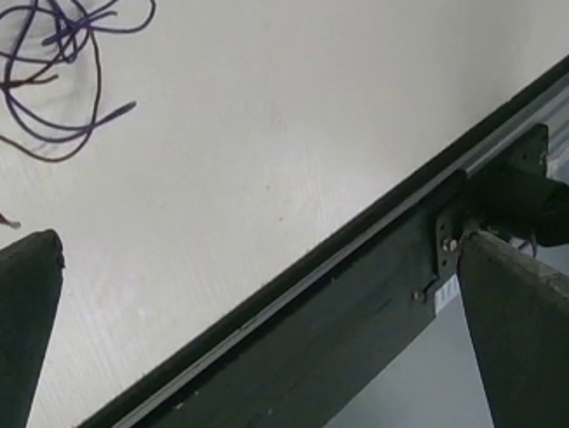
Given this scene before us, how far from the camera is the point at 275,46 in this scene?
40.8 cm

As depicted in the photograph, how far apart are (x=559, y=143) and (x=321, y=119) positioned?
392 millimetres

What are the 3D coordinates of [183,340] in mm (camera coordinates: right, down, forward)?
(-64, 79, 434)

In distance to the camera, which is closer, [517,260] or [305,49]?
[517,260]

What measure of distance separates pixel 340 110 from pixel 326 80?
2.8 centimetres

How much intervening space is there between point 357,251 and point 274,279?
0.090 meters

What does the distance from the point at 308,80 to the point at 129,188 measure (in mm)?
143

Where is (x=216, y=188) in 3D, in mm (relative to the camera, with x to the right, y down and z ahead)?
(-41, -16, 412)

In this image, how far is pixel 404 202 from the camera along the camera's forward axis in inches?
22.22

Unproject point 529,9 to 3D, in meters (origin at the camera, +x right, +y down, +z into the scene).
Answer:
(0.223, -0.186, 0.612)

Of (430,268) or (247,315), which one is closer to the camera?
(247,315)

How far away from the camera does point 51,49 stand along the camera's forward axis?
1.012 ft

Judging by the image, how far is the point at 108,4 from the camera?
1.041ft

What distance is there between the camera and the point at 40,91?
1.025 ft

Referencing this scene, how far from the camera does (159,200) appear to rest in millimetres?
384

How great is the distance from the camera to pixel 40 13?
299mm

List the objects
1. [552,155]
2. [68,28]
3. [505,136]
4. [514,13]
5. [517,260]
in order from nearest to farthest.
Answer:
[517,260]
[68,28]
[514,13]
[505,136]
[552,155]

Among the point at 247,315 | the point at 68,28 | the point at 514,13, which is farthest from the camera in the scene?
the point at 514,13

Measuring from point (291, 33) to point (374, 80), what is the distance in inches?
3.76

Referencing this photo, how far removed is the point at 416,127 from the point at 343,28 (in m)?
0.130

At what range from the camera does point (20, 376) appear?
125mm

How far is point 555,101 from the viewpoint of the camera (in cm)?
70.3

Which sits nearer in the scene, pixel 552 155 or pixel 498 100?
pixel 498 100
